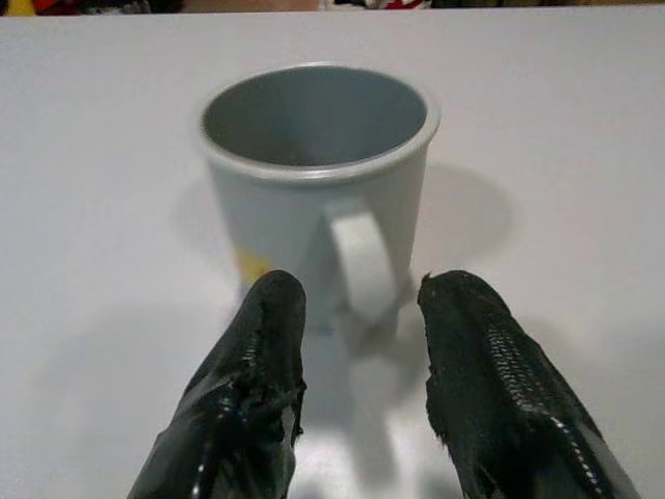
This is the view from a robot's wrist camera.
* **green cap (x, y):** not in the image
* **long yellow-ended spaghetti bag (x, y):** not visible
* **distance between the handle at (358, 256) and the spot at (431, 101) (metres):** 0.065
